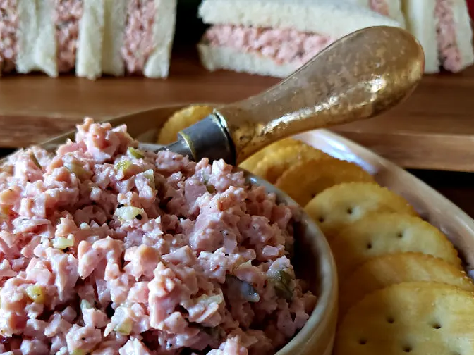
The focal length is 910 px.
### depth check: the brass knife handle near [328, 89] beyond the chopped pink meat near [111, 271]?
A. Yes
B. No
A

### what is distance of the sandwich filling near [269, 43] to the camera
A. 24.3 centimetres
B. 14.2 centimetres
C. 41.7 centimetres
C

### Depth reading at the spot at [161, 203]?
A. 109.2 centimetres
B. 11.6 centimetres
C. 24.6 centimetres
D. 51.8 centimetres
C

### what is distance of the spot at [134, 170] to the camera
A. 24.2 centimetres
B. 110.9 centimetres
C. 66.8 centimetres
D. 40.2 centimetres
A

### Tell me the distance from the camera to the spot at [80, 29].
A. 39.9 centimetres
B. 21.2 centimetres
A

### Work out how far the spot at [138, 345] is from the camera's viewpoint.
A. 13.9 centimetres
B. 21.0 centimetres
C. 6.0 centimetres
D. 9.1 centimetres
B

